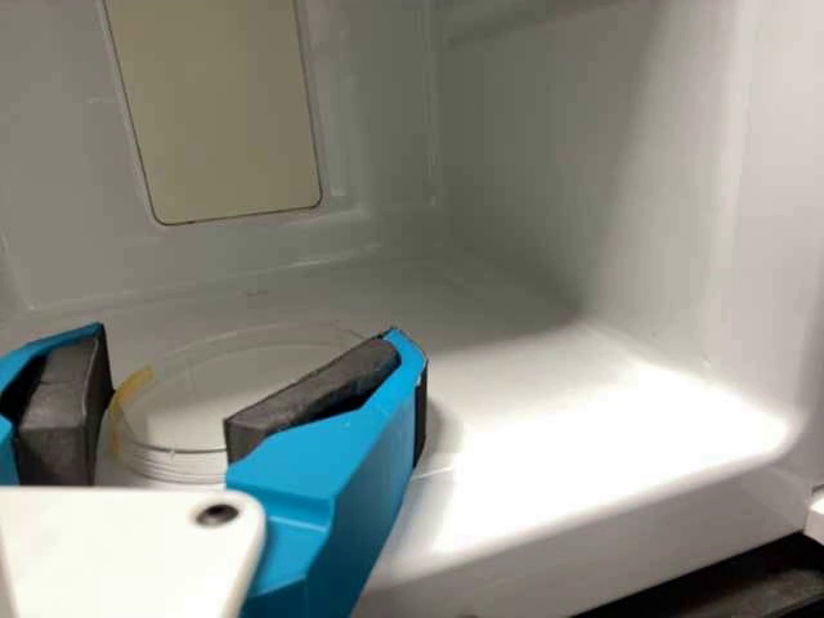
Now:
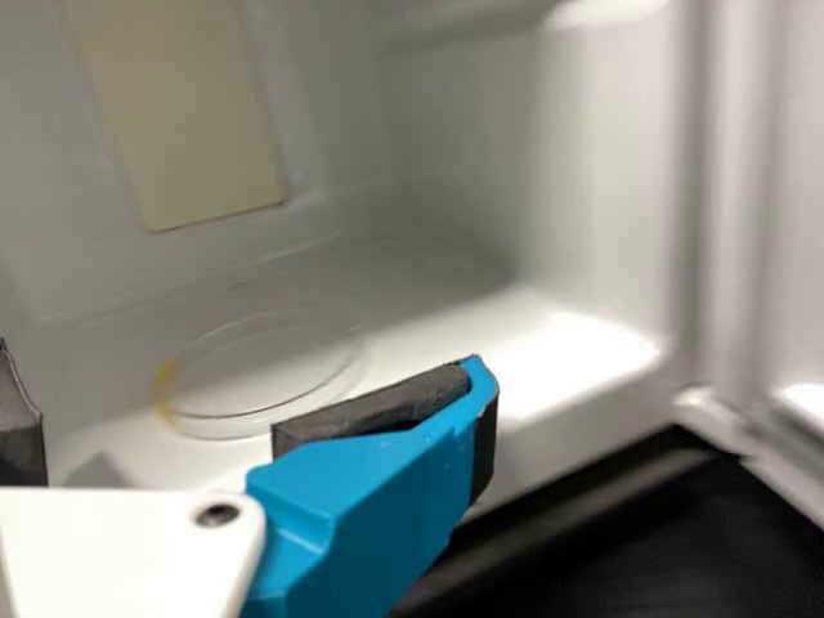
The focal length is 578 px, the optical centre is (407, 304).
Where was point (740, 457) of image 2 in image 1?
out of view
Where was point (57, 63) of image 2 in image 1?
out of view
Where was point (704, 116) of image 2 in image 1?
out of view
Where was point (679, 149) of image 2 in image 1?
out of view
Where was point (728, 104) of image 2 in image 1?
out of view
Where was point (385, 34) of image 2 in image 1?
out of view
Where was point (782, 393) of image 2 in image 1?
out of view
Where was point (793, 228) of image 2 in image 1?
out of view
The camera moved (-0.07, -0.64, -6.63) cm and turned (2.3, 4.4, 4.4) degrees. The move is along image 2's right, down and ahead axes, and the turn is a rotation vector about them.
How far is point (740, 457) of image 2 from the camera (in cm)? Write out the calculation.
In image 1: out of view, so can't triangulate
Depth ≈ 23.2 cm
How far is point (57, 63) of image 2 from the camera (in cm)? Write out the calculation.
In image 1: out of view, so can't triangulate
Depth ≈ 35.8 cm
